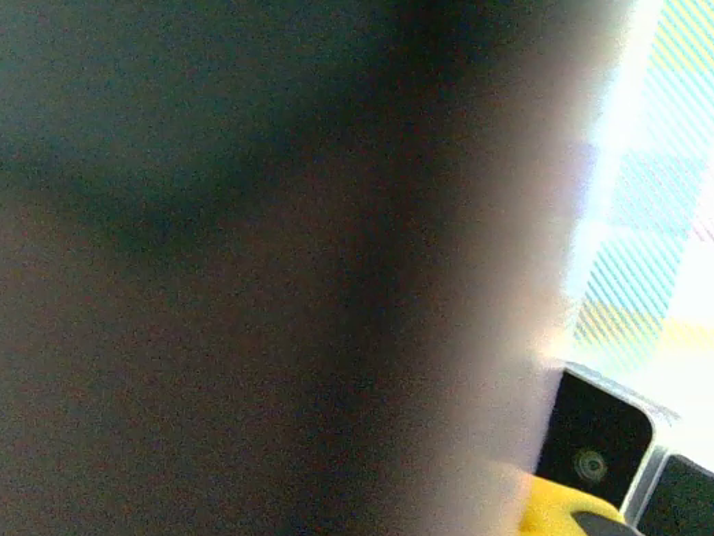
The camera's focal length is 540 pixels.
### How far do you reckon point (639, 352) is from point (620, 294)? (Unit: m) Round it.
0.07 meters

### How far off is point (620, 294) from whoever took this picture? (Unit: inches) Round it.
25 inches

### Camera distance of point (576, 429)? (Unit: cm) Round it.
16 centimeters

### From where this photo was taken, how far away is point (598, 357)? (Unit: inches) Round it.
25 inches

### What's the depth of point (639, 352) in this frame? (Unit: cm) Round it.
63 centimeters

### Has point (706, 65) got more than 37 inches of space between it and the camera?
no

